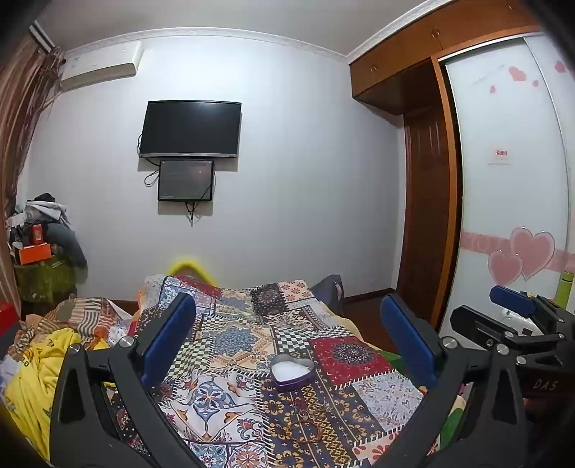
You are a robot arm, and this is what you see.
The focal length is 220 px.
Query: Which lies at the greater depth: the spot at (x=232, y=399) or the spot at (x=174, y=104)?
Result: The spot at (x=174, y=104).
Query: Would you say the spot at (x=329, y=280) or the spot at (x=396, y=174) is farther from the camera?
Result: The spot at (x=396, y=174).
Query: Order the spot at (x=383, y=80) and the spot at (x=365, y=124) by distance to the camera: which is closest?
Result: The spot at (x=383, y=80).
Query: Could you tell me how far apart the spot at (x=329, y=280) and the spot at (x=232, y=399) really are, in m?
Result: 1.49 meters.
